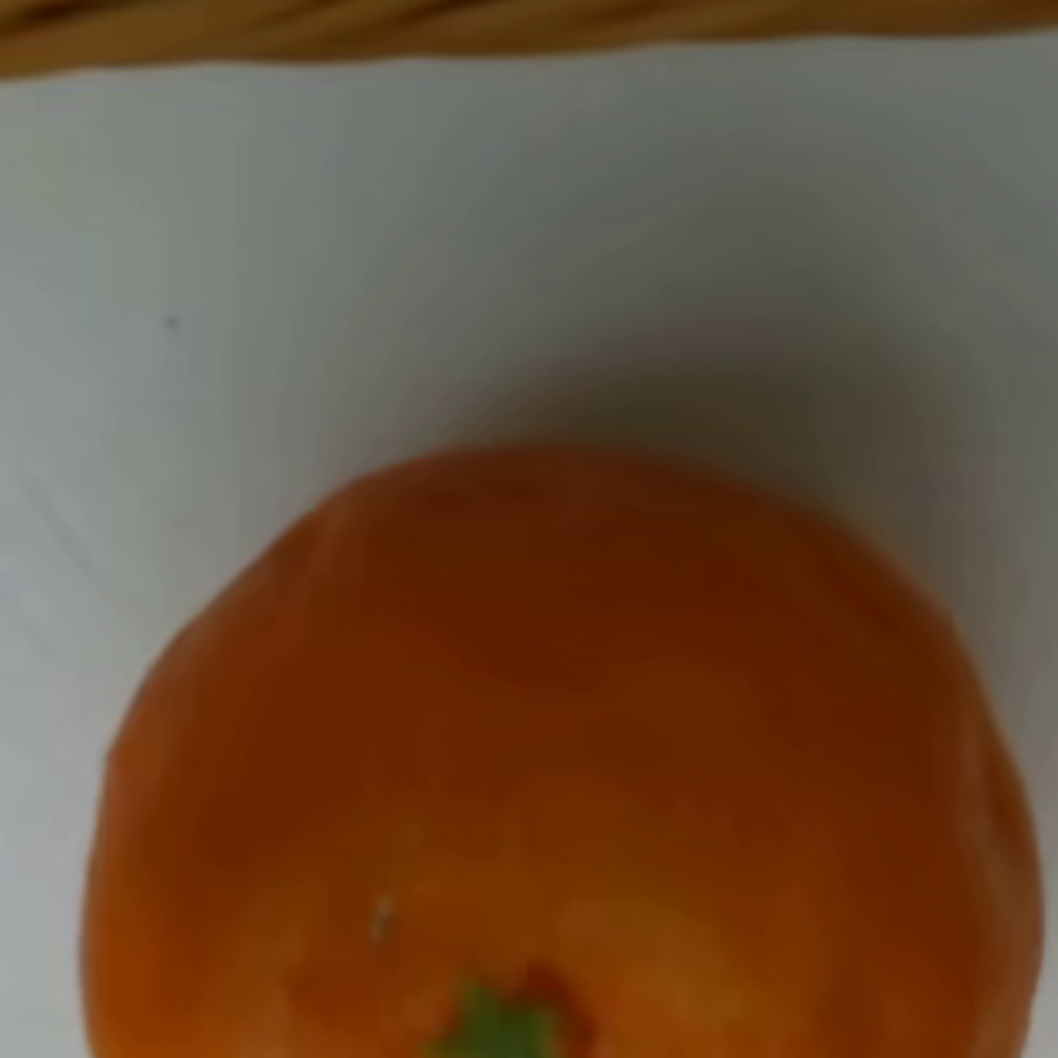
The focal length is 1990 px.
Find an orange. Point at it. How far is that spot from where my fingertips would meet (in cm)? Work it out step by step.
Where the fingertips would meet: pixel (600, 1038), depth ≈ 12.0 cm
Orange: pixel (558, 880), depth ≈ 13.6 cm
Forward = object depth - fingertip depth = 13.6 - 12.0 = 1.6 cm
Right of the fingertips ≈ -0.2 cm
Down from the fingertips ≈ -0.6 cm
Distance = √(forward² + right² + down²) = √(1.6² + (-0.2)² + (-0.6)²) = 1.7 cm
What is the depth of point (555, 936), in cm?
13.7
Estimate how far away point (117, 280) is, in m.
0.18
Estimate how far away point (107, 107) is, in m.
0.18
